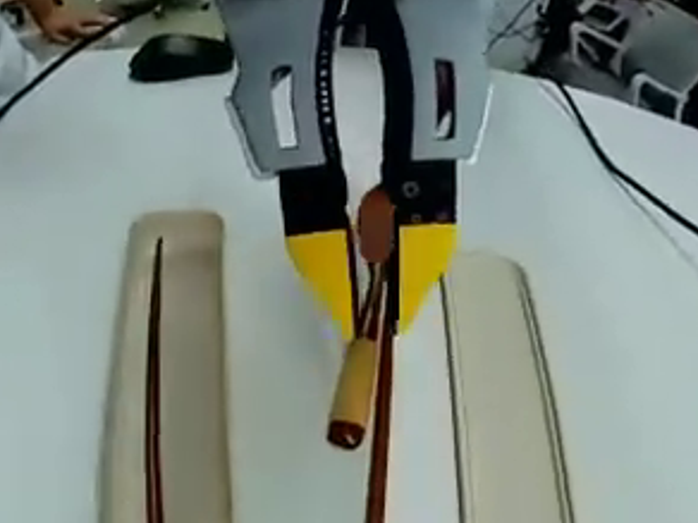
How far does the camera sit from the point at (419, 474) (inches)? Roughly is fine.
About 8 inches
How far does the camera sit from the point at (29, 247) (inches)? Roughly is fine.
About 10 inches
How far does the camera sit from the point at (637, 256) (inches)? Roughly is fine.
About 14 inches
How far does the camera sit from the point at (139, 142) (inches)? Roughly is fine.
About 14 inches
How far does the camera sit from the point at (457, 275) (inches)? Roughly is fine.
About 11 inches
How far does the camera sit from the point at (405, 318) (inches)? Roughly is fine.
About 7 inches
